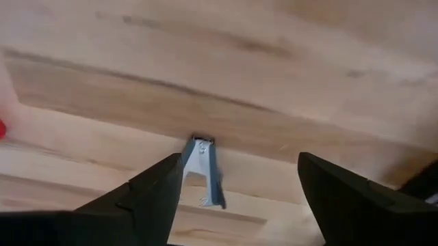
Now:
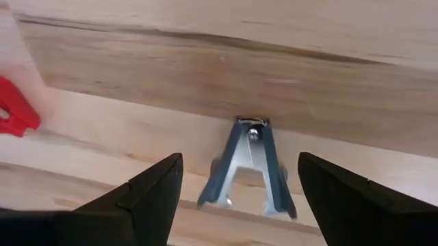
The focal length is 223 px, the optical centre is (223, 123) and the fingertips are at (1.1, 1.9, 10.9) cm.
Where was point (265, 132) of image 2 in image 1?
[211, 148]
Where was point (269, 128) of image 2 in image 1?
[213, 146]
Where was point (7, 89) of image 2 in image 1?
out of view
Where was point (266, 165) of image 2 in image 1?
[209, 170]
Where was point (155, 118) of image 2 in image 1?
[120, 134]
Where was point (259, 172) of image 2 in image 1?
[204, 175]
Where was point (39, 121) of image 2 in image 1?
[5, 131]
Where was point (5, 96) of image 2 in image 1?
out of view
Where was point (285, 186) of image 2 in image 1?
[220, 186]
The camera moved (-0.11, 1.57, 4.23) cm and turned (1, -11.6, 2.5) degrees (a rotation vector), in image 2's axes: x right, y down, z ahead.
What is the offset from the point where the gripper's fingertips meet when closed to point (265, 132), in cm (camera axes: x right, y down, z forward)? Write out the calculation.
In image 1: (211, 148)
Lens distortion: small
Without the rotation = (211, 148) rotated by (-1, 11.6, -2.5) degrees = (258, 152)
Parallax in y = 152 - 132 = 20 px
Pixels from centre = 152 - 123 = 29 px
Depth = (focal length * move down - pixels from centre * move ahead) / parallax = (223 * 1.57 - 29 * 4.23) / 20 = (350.11 - 122.67) / 20 = 227.44 / 20 = 11.4 cm
Right of the camera = (x - centre x) * depth / focal length = (265 - 223) * 11.4 / 223 = 2.1 cm
Down from the camera = (y - centre y) * depth / focal length = (132 - 123) * 11.4 / 223 = 0.5 cm
From the fingertips = (right, down, depth) - fingertips = (2.1, 0.5, 11.4) - (1.1, 1.9, 10.9) = (1.0, -1.4, 0.5) cm
Between the fingers? maybe
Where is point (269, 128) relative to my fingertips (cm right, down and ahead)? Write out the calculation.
In image 1: (213, 146)
Lens distortion: small
Without the rotation = (213, 146) rotated by (-1, 11.6, -2.5) degrees = (260, 150)
Parallax in y = 150 - 128 = 22 px
Pixels from centre = 150 - 123 = 27 px
Depth = (focal length * move down - pixels from centre * move ahead) / parallax = (223 * 1.57 - 27 * 4.23) / 22 = (350.11 - 114.21) / 22 = 235.9 / 22 = 10.7 cm
Right of the camera = (x - centre x) * depth / focal length = (269 - 223) * 10.7 / 223 = 2.2 cm
Down from the camera = (y - centre y) * depth / focal length = (128 - 123) * 10.7 / 223 = 0.2 cm
From the fingertips = (right, down, depth) - fingertips = (2.2, 0.2, 10.7) - (1.1, 1.9, 10.9) = (1.1, -1.7, -0.2) cm
Between the fingers? maybe
